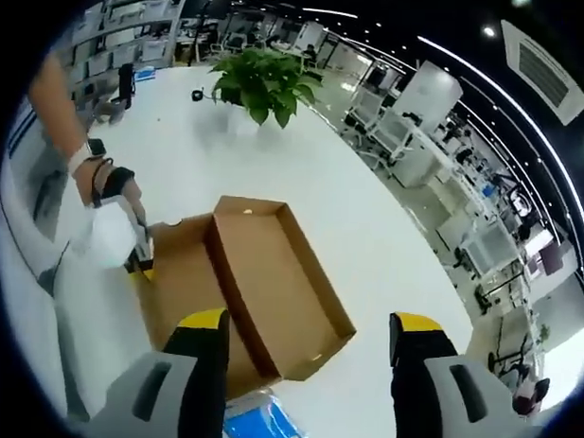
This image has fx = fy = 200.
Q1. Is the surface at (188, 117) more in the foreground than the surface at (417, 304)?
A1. no

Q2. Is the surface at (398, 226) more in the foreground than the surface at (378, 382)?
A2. no

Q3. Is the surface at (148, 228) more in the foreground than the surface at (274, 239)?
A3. yes

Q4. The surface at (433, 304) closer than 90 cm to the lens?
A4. yes

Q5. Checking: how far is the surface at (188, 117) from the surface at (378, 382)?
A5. It comes to 102.6 cm.

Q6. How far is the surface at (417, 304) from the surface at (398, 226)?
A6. I get 30.1 cm.

